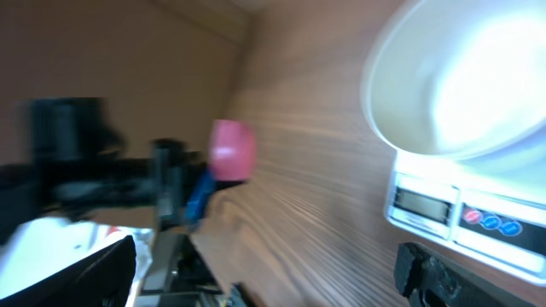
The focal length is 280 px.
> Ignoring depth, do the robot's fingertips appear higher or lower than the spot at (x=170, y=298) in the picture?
higher
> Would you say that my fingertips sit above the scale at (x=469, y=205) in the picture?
no
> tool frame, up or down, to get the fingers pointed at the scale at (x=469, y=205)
down
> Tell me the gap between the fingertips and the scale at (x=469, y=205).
254 mm
